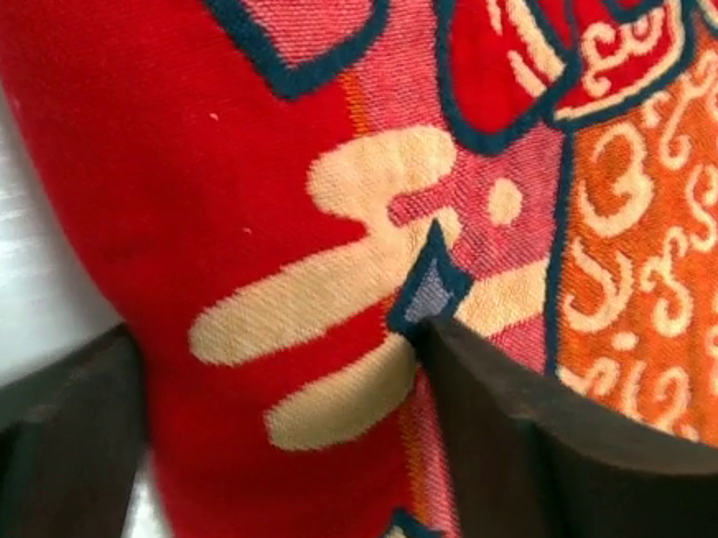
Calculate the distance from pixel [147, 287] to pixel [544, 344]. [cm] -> Estimated: 10 cm.
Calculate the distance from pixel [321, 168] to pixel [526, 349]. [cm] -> Estimated: 8 cm.
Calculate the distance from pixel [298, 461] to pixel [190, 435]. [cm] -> Estimated: 2 cm.
